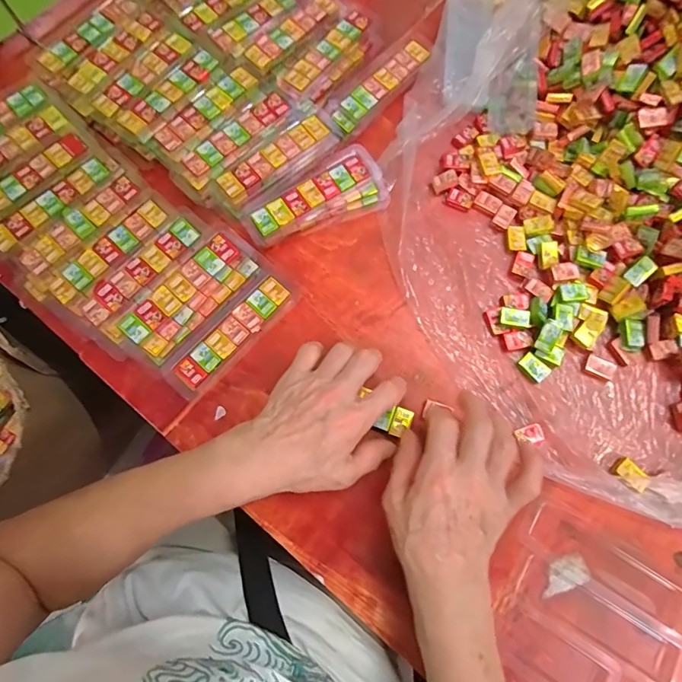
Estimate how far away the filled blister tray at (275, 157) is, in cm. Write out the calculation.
Edges: (213, 201), (327, 122)
Actual size: about 13.7 cm
Apparent size = sqrt((327 - 213)^2 + (201 - 122)^2) = 139 px
Focal length: about 430 px
Depth = focal length * actual size / apparent size = 430 * 13.7 / 139 = 42.4 cm
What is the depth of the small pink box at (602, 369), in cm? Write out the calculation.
Edges: (584, 361), (614, 374)
Actual size: about 3.0 cm
Apparent size = sqrt((614 - 584)^2 + (374 - 361)^2) = 33 px
Depth = focal length * actual size / apparent size = 430 * 3.0 / 33 = 39.1 cm
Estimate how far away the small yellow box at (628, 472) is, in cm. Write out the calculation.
Edges: (615, 461), (647, 487)
Actual size: about 3.4 cm
Apparent size = sqrt((647 - 615)^2 + (487 - 461)^2) = 41 px
Depth = focal length * actual size / apparent size = 430 * 3.4 / 41 = 35.7 cm
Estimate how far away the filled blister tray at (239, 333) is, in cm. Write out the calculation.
Edges: (181, 384), (285, 284)
Actual size: about 13.2 cm
Apparent size = sqrt((285 - 181)^2 + (384 - 284)^2) = 144 px
Depth = focal length * actual size / apparent size = 430 * 13.2 / 144 = 39.4 cm
